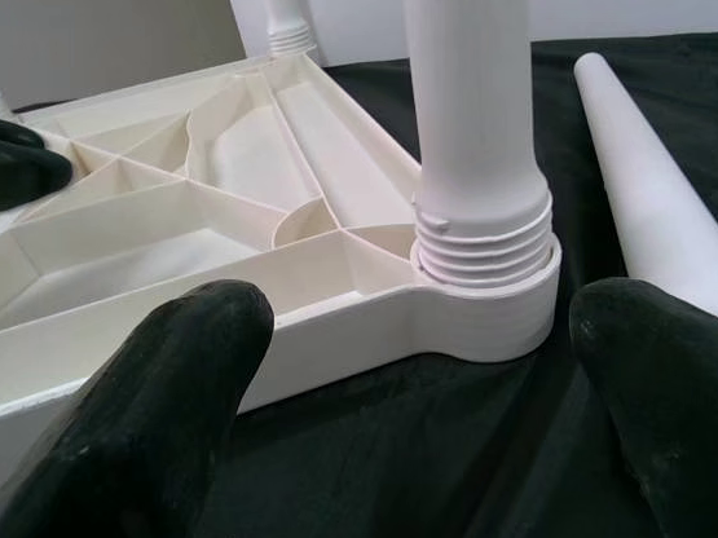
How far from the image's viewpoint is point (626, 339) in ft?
0.268

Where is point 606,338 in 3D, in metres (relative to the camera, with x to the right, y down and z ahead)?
(0.042, 0.012, 0.087)

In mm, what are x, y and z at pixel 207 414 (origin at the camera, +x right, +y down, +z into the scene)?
(-21, 20, 75)

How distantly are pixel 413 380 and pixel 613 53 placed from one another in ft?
1.276

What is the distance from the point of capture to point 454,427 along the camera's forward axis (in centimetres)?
15.7

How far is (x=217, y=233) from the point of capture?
26.5cm

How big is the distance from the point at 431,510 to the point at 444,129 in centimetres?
10.2

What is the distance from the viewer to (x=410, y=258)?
7.03 inches

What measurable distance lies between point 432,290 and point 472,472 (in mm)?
54

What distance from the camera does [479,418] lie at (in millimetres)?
157

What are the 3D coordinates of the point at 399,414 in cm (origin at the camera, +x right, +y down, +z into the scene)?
(1.3, 4.5, 16.5)

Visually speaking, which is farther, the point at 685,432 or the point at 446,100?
the point at 446,100

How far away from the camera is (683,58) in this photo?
0.394m

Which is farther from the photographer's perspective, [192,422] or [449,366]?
[449,366]

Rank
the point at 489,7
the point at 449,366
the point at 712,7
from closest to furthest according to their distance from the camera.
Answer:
the point at 489,7
the point at 449,366
the point at 712,7

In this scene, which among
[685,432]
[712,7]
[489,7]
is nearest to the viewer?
[685,432]

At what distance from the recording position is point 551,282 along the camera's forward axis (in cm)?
16.2

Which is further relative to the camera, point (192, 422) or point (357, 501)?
point (357, 501)

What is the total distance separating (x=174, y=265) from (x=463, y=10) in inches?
6.93

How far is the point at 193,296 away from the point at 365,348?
0.095m

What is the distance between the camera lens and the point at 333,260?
0.200m

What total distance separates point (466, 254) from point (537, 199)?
27mm

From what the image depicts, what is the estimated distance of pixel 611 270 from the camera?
0.657 feet
